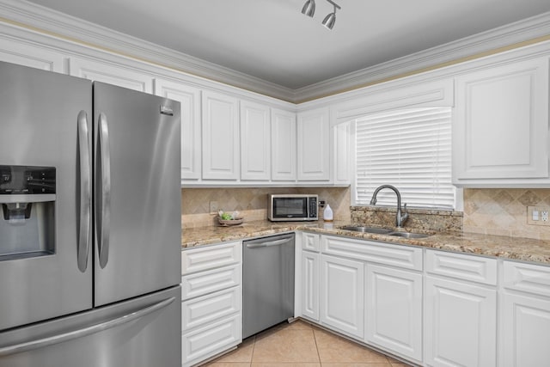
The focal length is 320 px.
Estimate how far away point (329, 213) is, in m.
3.441
